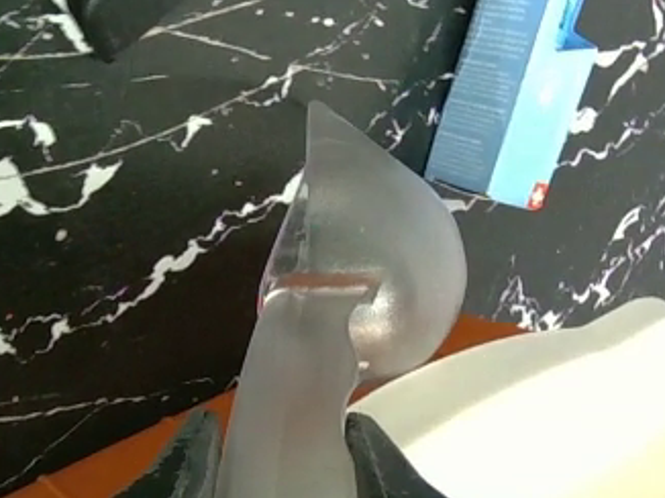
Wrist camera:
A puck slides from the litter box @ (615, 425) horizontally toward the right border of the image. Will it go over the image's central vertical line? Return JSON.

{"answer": "no"}

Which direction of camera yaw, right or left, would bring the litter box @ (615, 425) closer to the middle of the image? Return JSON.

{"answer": "right"}

